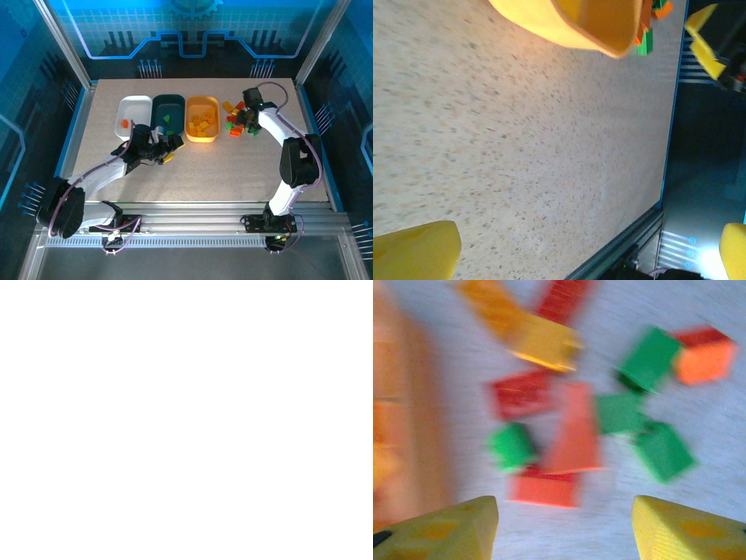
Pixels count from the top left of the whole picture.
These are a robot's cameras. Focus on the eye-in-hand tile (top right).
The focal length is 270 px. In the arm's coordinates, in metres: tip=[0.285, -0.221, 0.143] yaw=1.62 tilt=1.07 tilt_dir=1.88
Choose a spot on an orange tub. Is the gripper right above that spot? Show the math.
Orange tub: at (544, 23)
Spot straight below the gripper: (401, 169)
Error right in the picture ≈ 0.077 m
Error up in the picture ≈ 0.087 m
Picture right, in the arm's axes = (cos(yaw), sin(yaw)) = (cos(1.62), sin(1.62)) = (-0.049, 0.999)
Picture up, in the arm's axes = (-sin(yaw), cos(yaw)) = (-0.999, -0.049)
Move = error right * picture right + error up * picture up = 0.077 * (-0.049, 0.999) + 0.087 * (-0.999, -0.049) = (-0.091, 0.073) m
Goal = tip + move = (0.285, -0.221) + (-0.091, 0.073) = (0.194, -0.148) m
Length of the move = sqrt((-0.091)^2 + 0.073^2) = 0.117 m
Lined up (within 0.02 m)? 0.117 >= 0.02, so no
